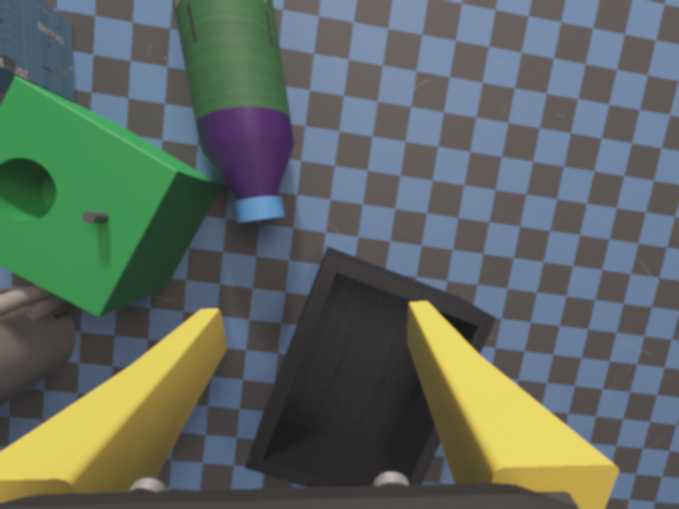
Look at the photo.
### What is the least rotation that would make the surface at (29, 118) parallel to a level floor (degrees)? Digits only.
0

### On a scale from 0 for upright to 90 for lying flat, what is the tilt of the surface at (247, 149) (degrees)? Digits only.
61

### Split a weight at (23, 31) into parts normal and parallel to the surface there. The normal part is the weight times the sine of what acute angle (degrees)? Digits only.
0

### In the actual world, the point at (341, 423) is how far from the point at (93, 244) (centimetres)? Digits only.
20

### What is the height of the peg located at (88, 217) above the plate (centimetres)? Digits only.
1

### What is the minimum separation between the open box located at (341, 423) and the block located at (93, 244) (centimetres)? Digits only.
9

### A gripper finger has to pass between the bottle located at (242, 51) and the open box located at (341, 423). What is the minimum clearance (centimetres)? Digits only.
4

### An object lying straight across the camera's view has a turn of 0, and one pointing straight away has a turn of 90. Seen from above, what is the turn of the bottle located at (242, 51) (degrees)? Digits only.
82

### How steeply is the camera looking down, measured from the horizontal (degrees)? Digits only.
83

